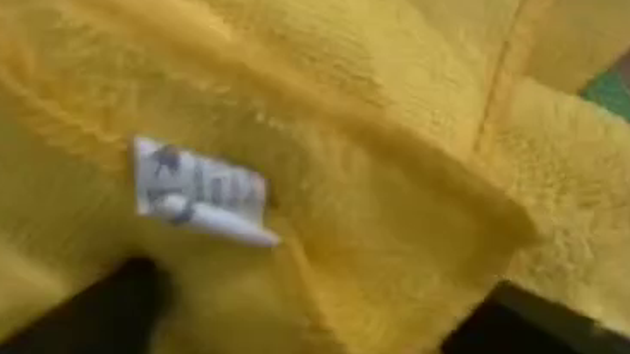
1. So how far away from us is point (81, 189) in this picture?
Depth: 9 cm.
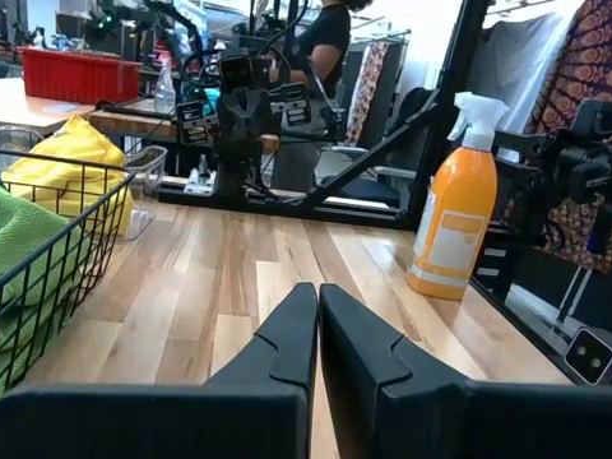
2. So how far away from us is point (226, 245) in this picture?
Depth: 60 cm.
